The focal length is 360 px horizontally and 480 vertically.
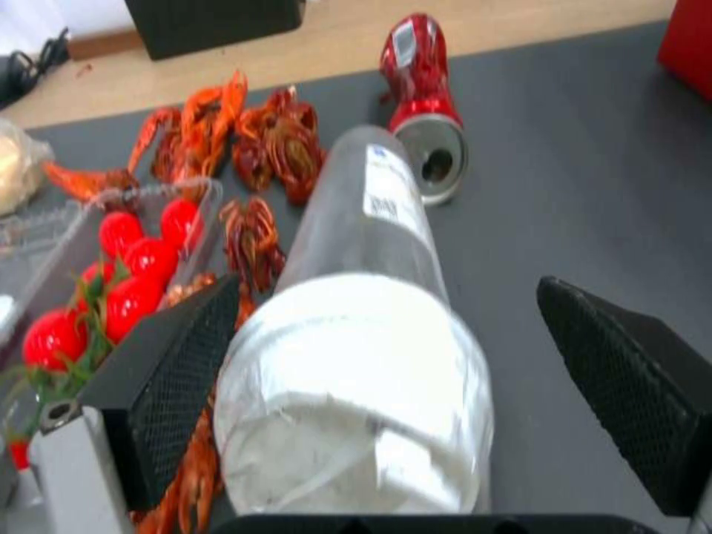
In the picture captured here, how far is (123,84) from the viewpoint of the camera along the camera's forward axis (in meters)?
0.483

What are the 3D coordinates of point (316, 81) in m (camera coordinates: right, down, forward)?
(-0.043, -0.158, 0.395)

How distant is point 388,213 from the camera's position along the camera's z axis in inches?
5.09

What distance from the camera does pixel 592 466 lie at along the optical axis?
0.485ft

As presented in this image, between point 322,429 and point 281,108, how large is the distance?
269 millimetres

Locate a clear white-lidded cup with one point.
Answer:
(356, 355)

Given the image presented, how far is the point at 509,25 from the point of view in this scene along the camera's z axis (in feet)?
1.320

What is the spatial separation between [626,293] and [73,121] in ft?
1.873

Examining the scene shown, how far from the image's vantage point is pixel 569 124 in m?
0.283

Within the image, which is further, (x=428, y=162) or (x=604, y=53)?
(x=604, y=53)

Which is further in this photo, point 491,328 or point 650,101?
point 650,101

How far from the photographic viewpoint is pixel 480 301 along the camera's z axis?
0.660ft

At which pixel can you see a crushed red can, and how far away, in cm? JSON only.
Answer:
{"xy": [419, 81], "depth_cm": 25.9}

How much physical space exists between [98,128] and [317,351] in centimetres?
45.4

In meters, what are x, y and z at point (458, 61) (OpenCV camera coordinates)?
(0.107, -0.163, 0.370)

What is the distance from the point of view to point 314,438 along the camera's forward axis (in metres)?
0.088

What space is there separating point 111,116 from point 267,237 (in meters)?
0.340

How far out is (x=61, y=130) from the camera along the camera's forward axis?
0.424 metres

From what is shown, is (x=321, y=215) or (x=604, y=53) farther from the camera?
(x=604, y=53)
